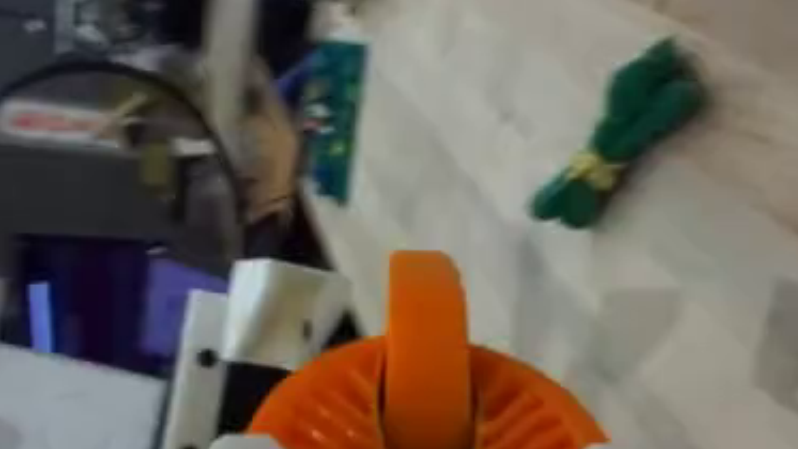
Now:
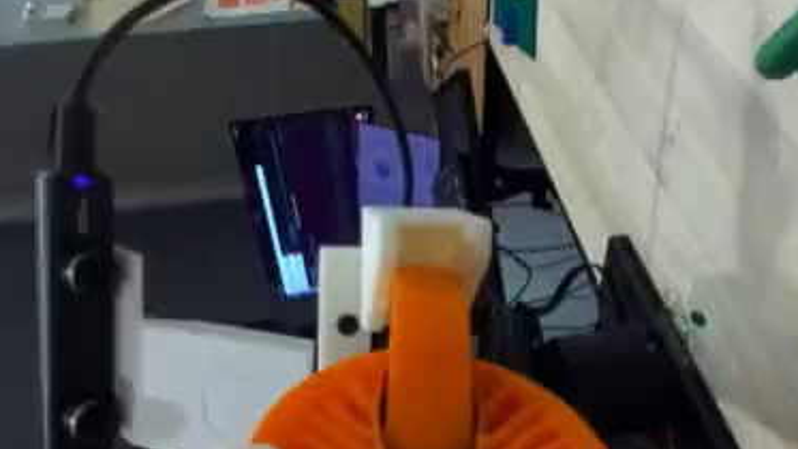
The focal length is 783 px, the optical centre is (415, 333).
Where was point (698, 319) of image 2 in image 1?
hidden
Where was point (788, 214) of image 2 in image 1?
[546, 331]
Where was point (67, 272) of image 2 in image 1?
out of view
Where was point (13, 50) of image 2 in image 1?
out of view
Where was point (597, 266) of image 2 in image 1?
hidden
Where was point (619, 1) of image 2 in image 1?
[426, 166]
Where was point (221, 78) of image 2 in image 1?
[7, 194]
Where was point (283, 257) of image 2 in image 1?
hidden
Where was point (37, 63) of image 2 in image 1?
out of view
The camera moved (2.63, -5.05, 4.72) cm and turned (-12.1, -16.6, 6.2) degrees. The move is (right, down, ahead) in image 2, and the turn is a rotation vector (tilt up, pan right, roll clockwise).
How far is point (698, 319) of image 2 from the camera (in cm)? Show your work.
Same point in image 1: hidden, so can't triangulate
Depth by eye ~ 41.7 cm
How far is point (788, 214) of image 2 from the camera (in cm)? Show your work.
Same point in image 1: (546, 331)
Lens distortion: small
Without the rotation = (546, 331) rotated by (12.1, 16.6, -6.2) degrees = (795, 124)
Parallax in y = 124 - 214 = -90 px
Pixels from centre = 124 - 333 = -209 px
Depth = (focal length * move down - pixels from centre * move ahead) / parallax = (783 * (-5.05) - (-209) * 4.72) / (-90) = (-3954.15 - (-986.48)) / (-90) = -2967.67 / (-90) = 33.0 cm
